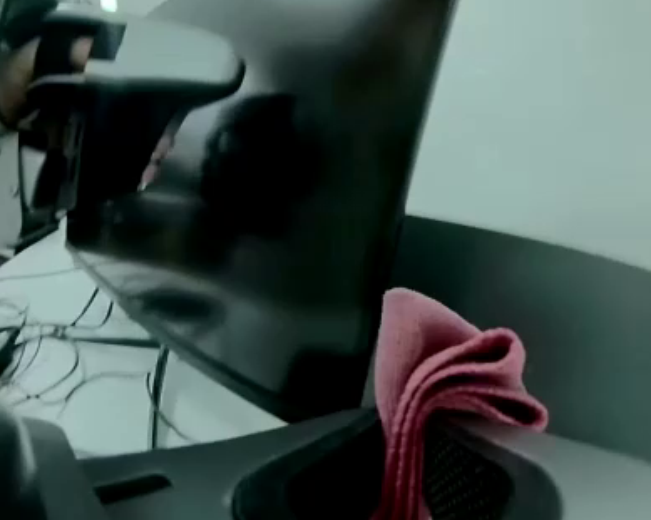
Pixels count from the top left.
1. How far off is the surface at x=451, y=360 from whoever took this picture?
9 centimetres
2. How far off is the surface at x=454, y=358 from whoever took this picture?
9 centimetres
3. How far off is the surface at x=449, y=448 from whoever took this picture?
7 centimetres
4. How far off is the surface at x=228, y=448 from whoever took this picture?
6 centimetres
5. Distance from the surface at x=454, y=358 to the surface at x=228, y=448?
9 centimetres
